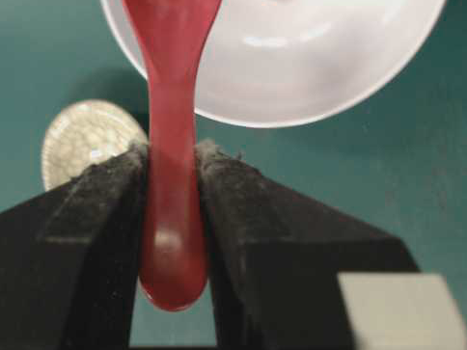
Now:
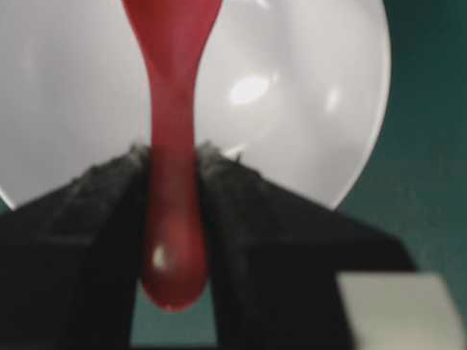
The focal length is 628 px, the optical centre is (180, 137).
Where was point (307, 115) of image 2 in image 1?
[374, 19]
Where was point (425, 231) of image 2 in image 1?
[463, 150]
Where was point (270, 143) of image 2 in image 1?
[339, 44]
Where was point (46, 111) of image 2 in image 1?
out of view
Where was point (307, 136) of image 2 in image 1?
[372, 35]
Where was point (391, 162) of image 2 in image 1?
[440, 84]
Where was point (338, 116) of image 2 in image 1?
[401, 14]
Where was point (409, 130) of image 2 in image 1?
[460, 58]
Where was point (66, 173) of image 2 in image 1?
hidden
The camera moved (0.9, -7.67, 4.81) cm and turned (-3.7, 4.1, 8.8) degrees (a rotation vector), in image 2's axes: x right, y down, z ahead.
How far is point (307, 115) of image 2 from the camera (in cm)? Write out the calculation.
Same point in image 1: (374, 19)
Lens distortion: small
Without the rotation = (374, 19) rotated by (3.7, -4.1, -8.8) degrees = (305, -46)
Disparity in y = -46 − 115 = -161 px
Pixels from centre = -46 − 137 = -183 px
Depth = (focal length × move down − pixels from centre × move ahead) ÷ disparity = (628 × (-7.67) − (-183) × 4.81) ÷ (-161) = (-4816.76 − (-880.23)) ÷ (-161) = -3936.53 ÷ (-161) = 24.5 cm
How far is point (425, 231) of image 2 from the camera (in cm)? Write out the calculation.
Same point in image 1: (463, 150)
Lens distortion: small
Without the rotation = (463, 150) rotated by (3.7, -4.1, -8.8) degrees = (407, 71)
Disparity in y = 71 − 231 = -160 px
Pixels from centre = 71 − 137 = -66 px
Depth = (focal length × move down − pixels from centre × move ahead) ÷ disparity = (628 × (-7.67) − (-66) × 4.81) ÷ (-160) = (-4816.76 − (-317.46)) ÷ (-160) = -4499.3 ÷ (-160) = 28.1 cm
